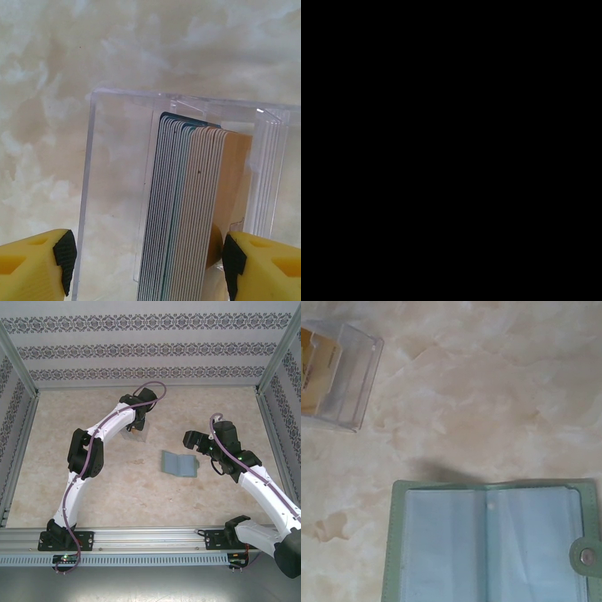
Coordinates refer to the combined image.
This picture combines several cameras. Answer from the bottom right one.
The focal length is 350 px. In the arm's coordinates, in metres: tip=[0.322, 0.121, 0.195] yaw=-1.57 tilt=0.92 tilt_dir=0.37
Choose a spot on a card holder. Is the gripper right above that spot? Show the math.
Card holder: at (492, 547)
Where the gripper would land: (568, 541)
Offset right in the image: about -0.056 m
Offset up in the image: about -0.003 m
Image right, in the arm's axes = (cos(yaw), sin(yaw)) = (cos(-1.57), sin(-1.57)) = (0.001, -1.000)
Image up, in the arm's axes = (-sin(yaw), cos(yaw)) = (1.000, 0.001)
Move = offset right * image right + offset up * image up = -0.056 * (0.001, -1.000) + (-0.003) * (1.000, 0.001) = (-0.003, 0.056) m
New position = tip + move = (0.322, 0.121) + (-0.003, 0.056) = (0.319, 0.177) m
Length of the move = sqrt((-0.003)^2 + 0.056^2) = 0.056 m
Lined up (within 0.02 m)? 0.056 >= 0.02, so no
